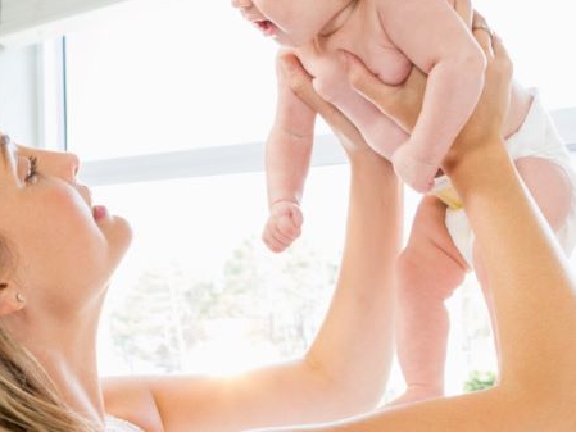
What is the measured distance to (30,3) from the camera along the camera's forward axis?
2.92m

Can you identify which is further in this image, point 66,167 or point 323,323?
point 323,323

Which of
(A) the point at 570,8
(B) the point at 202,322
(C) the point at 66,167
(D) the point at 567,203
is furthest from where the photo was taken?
(B) the point at 202,322

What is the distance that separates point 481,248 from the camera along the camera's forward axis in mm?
806

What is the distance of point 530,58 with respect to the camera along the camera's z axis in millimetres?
2061

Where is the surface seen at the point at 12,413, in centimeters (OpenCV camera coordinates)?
(-23, 17, 84)

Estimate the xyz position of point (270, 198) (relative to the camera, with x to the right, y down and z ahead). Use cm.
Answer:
(-2, -2, 125)

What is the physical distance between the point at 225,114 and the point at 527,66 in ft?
2.97

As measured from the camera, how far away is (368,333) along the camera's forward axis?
124 cm

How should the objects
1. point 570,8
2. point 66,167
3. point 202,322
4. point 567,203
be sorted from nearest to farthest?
point 66,167 → point 567,203 → point 570,8 → point 202,322

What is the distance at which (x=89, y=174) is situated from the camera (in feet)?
9.60

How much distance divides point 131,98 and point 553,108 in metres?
1.41

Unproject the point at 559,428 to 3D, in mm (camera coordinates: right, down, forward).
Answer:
(200, 156, 689)

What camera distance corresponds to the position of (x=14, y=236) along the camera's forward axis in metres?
0.90

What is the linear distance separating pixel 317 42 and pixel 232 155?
1394 millimetres

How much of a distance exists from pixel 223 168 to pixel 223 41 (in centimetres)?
36

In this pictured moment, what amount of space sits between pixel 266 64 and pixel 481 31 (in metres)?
1.57

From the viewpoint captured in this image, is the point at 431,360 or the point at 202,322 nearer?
the point at 431,360

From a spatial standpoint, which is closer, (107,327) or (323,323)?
(323,323)

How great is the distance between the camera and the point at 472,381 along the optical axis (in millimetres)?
2107

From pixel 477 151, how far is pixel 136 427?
1.83 ft

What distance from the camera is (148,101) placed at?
2.91 metres

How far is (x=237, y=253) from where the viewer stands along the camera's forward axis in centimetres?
259
